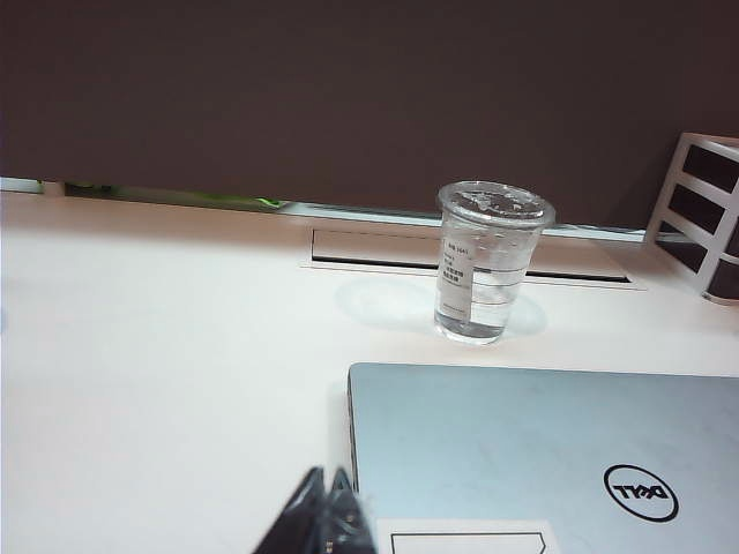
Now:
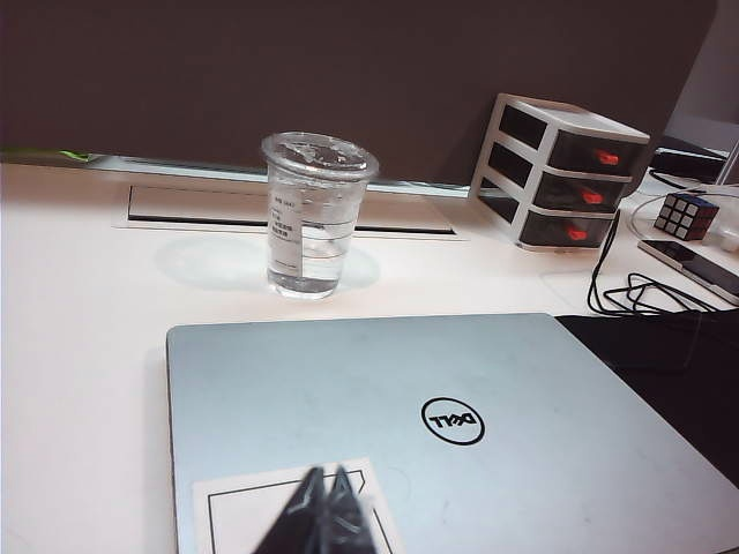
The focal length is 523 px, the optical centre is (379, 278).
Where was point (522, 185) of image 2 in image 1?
[711, 231]
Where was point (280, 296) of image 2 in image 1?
[445, 338]
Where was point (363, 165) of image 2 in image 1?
[539, 213]
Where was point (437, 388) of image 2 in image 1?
[621, 454]
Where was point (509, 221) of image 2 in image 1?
[695, 269]
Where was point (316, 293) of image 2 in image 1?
[482, 338]
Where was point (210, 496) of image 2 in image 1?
[393, 536]
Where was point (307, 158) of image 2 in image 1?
[482, 206]
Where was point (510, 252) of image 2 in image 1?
[697, 304]
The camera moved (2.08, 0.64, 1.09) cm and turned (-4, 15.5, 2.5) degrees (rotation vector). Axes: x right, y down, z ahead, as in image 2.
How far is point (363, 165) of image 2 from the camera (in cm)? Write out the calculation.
In image 1: (539, 213)
Lens distortion: small
Corrected for the turn = (539, 213) rotated by (4, -15.5, -2.5) degrees = (390, 175)
Parallax in x = 390 − 363 = 27 px
Pixels from centre = 390 − 379 = 11 px
Depth = (focal length × move right − pixels from centre × move ahead) ÷ parallax = (523 × 2.08 − 11 × 1.09) ÷ 27 = (1087.84 − 11.99) ÷ 27 = 1075.85 ÷ 27 = 39.8 cm
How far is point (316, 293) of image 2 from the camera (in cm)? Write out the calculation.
In image 1: (482, 338)
Lens distortion: small
Corrected for the turn = (482, 338) rotated by (4, -15.5, -2.5) degrees = (341, 299)
Parallax in x = 341 − 316 = 25 px
Pixels from centre = 341 − 379 = -38 px
Depth = (focal length × move right − pixels from centre × move ahead) ÷ parallax = (523 × 2.08 − (-38) × 1.09) ÷ 25 = (1087.84 − (-41.42)) ÷ 25 = 1129.26 ÷ 25 = 45.2 cm
